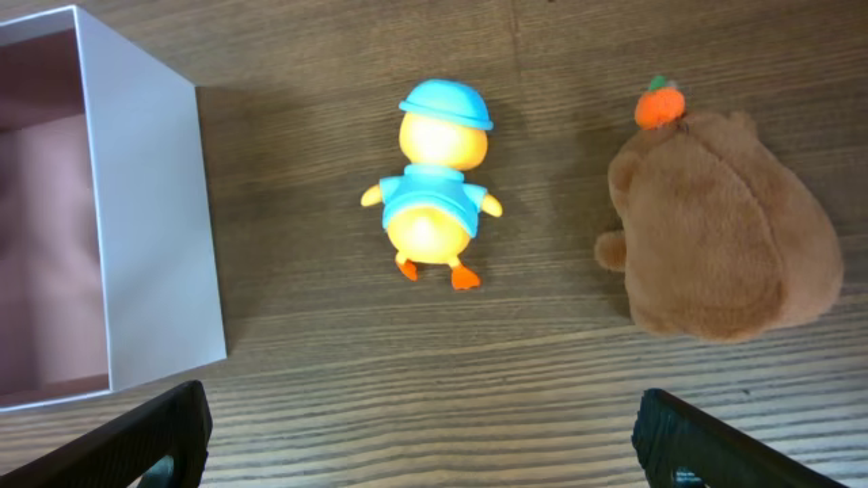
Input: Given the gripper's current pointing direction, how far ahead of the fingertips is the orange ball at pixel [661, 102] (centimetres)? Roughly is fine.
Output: Around 16 cm.
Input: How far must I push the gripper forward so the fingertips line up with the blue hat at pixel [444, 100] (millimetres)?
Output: Around 175 mm.
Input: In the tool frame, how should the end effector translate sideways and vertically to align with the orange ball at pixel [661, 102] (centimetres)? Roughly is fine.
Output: Right: 12 cm, up: 4 cm.
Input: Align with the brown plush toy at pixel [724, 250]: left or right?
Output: Right.
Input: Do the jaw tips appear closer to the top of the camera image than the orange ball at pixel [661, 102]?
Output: No.
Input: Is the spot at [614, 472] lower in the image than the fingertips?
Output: Yes.
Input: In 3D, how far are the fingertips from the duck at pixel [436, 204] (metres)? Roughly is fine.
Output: Around 0.14 m.
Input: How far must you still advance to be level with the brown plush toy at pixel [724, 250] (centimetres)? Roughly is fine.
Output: Around 9 cm.
